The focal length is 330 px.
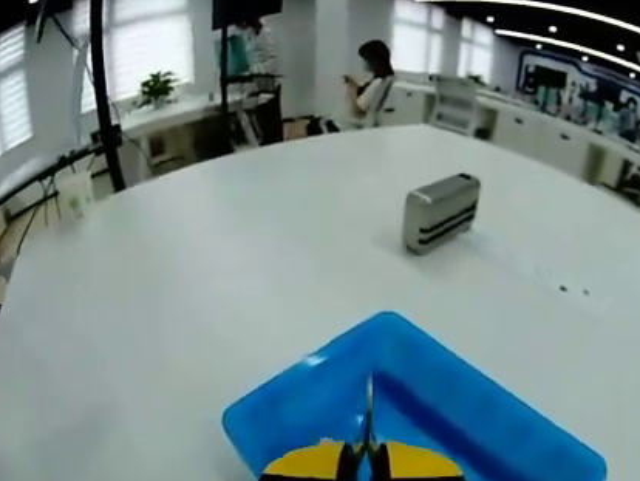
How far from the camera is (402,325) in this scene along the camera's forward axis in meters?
0.186

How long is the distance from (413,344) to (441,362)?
0.021m

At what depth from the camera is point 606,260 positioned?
331mm

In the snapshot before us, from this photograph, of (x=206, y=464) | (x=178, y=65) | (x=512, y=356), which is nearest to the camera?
(x=206, y=464)

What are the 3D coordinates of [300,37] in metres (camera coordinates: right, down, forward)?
(-0.372, -2.999, 4.169)

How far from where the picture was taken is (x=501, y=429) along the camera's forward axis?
0.451 ft

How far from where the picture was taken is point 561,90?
3789mm

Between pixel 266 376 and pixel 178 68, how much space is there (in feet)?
14.738

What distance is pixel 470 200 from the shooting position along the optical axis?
0.357 metres

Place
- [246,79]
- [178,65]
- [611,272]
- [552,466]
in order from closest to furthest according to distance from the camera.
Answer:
[552,466] < [611,272] < [246,79] < [178,65]

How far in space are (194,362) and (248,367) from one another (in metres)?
0.045

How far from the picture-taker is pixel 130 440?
167 mm

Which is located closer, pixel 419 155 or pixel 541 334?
pixel 541 334

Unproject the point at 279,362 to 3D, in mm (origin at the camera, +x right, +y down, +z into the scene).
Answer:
(-32, 89, 228)

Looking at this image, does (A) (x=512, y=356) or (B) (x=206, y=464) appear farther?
(A) (x=512, y=356)

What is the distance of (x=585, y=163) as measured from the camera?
1760 mm

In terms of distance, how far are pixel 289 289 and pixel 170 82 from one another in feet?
10.199

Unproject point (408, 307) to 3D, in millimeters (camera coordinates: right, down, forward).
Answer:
(77, 58, 274)

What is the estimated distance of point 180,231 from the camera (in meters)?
0.410

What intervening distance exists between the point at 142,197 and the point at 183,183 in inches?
3.18

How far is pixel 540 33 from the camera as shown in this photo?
167.74 inches

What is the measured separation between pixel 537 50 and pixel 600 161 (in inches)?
173.24

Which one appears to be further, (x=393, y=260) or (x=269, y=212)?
(x=269, y=212)
